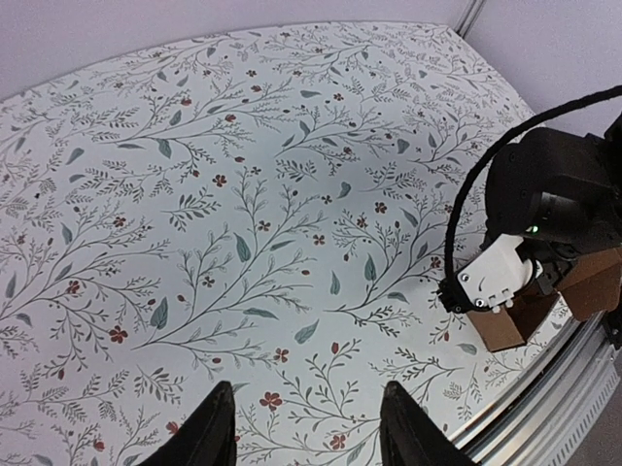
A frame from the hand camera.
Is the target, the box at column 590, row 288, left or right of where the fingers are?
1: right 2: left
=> 1
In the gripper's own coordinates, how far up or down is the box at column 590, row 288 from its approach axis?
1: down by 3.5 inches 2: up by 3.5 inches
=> 1
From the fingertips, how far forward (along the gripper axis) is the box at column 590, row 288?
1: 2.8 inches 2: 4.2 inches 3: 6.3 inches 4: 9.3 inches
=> 3
